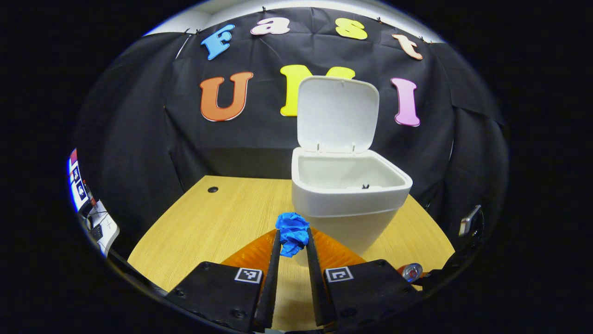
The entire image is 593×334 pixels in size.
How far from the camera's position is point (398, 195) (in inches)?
6.83

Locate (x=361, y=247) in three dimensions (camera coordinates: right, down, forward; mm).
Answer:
(136, 180, 250)

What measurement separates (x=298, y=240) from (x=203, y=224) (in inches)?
16.56

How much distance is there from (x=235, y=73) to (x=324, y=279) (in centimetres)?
78.8

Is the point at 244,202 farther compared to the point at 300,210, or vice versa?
the point at 244,202

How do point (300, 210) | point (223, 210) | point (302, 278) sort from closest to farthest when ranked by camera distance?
point (300, 210)
point (302, 278)
point (223, 210)

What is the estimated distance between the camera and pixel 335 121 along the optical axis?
290 millimetres

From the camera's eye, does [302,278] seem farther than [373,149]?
No

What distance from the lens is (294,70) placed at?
50.1cm

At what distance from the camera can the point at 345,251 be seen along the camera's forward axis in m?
0.096

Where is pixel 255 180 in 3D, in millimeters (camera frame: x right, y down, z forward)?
(-192, 50, 682)

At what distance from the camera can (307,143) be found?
0.315m

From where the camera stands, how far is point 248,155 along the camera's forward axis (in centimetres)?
66.1

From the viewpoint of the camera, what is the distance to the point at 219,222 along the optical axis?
1.340ft

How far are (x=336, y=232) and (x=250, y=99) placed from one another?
63.9 centimetres

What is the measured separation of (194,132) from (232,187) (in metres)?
0.382

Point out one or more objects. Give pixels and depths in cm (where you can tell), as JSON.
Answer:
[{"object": "can", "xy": [412, 272]}, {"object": "blue crumpled paper", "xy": [292, 224], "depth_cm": 14.4}, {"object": "white desktop bin", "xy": [347, 203], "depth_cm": 17.1}]

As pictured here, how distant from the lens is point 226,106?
56.8cm
